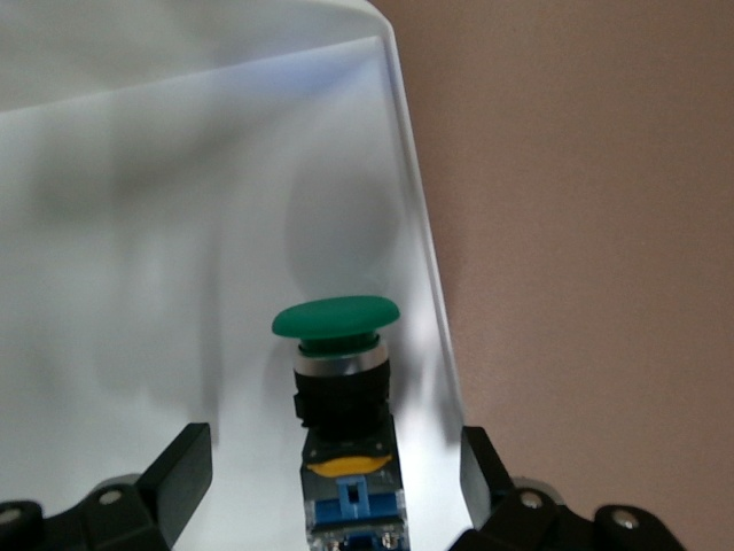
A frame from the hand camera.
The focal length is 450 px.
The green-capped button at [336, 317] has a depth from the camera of 13.3 cm.
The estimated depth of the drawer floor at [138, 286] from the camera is 16.1 cm.
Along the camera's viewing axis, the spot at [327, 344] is 13.6 cm out.
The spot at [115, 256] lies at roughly 16.0 cm from the camera.
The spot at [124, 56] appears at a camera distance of 15.2 cm.
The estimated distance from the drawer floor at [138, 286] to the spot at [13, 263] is 4.6 cm.
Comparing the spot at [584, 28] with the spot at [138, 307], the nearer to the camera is the spot at [138, 307].
